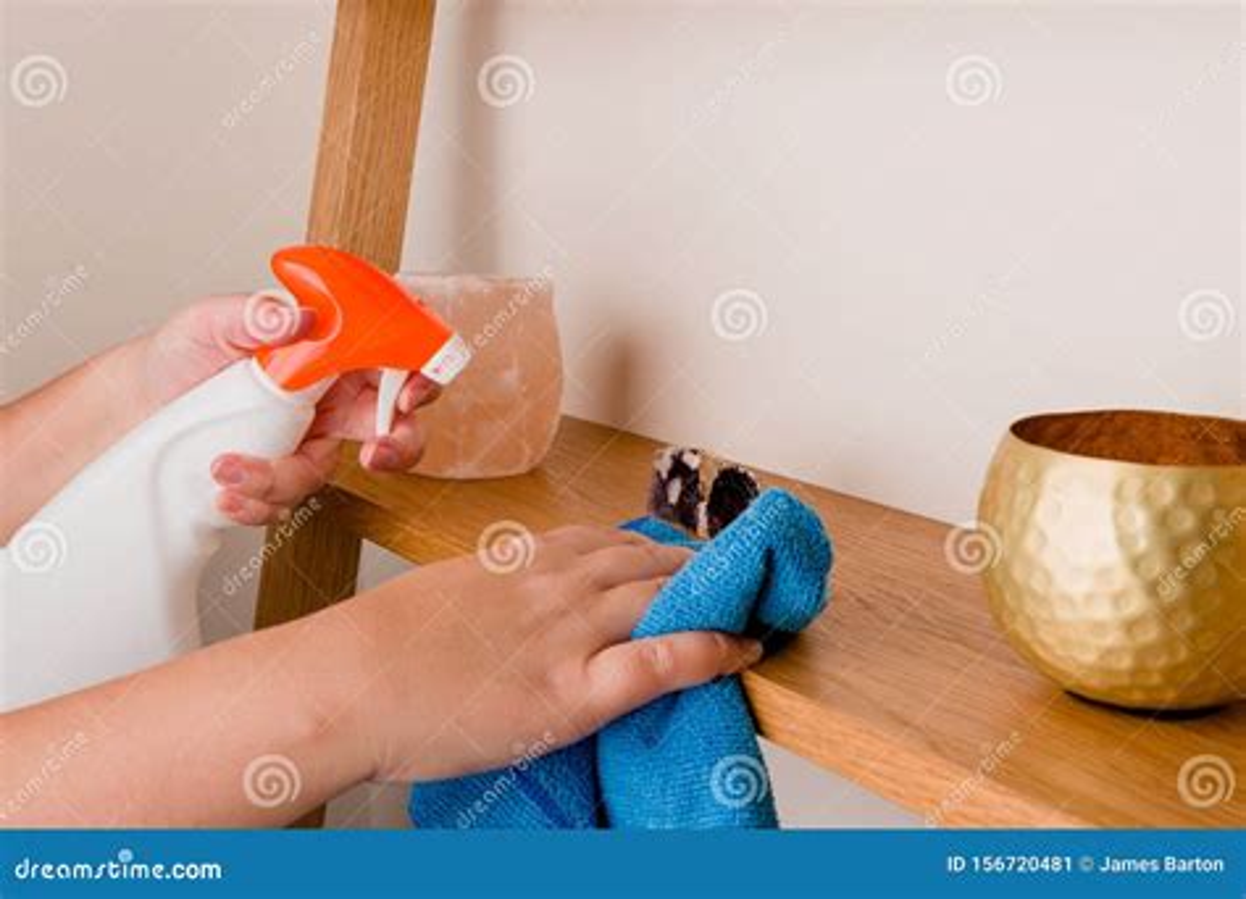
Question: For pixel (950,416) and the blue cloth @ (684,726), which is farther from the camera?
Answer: Pixel (950,416).

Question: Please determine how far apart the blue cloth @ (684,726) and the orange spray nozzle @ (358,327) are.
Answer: 10.7 inches.

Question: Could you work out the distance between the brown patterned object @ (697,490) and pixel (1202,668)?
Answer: 13.5 inches.

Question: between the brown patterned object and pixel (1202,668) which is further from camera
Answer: The brown patterned object.

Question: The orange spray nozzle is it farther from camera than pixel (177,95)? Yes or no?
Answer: No.

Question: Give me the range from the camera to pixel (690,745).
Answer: 38.9 inches.

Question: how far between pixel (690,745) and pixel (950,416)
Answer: 11.8 inches.

